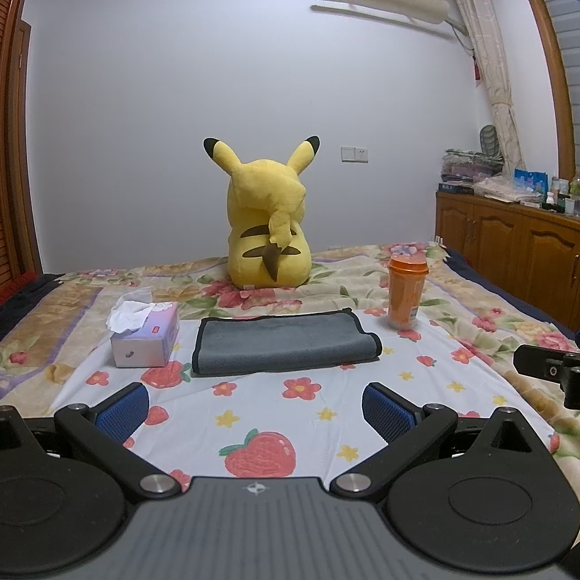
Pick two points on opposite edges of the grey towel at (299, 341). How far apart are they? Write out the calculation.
Actual size ≈ 30.2 cm
Opposite edges: (194, 348), (378, 336)
Size in pixels = √((378 - 194)² + (348 - 336)²) = 184 px
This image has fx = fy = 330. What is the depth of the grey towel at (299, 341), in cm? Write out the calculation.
Depth = focal length · actual size / size in pixels = 330 · 30.2 / 184 = 54.2 cm
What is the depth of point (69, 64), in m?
1.32
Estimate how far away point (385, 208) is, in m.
1.87
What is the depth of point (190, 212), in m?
1.77
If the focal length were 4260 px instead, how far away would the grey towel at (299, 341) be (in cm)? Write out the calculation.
Depth = focal length · actual size / size in pixels = 4260 · 30.2 / 184 = 699.2 cm
